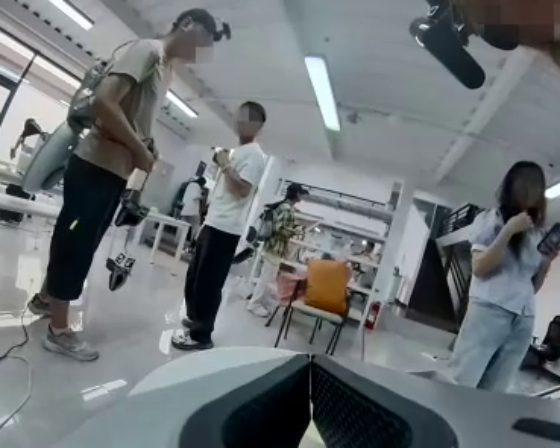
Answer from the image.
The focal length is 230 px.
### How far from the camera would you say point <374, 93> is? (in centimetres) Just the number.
243.3

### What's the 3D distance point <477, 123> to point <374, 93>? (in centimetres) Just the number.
123.1

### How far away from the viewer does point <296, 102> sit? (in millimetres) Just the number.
3154

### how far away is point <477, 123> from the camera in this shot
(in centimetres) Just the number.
187.1

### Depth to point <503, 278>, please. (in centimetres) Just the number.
67.9

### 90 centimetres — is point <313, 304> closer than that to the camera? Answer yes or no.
No

